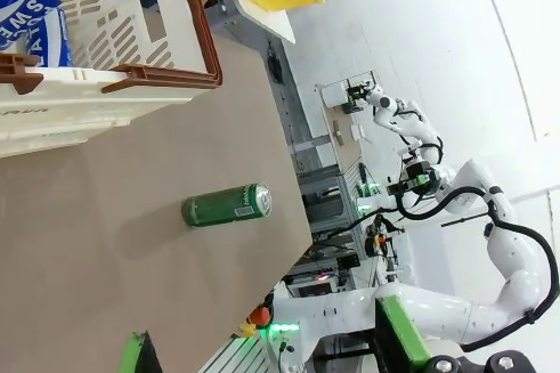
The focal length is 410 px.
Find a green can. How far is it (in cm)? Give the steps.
Pixel: (248, 202)
Opposite edges: (182, 213), (271, 198)
Size in pixels = sqrt((271 - 182)^2 + (213 - 198)^2) = 90 px
Actual size: about 14.7 cm
Depth = focal length * actual size / size in pixels = 410 * 14.7 / 90 = 67.0 cm
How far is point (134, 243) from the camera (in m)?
0.533
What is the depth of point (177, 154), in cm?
68.8
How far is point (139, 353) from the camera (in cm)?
12.4
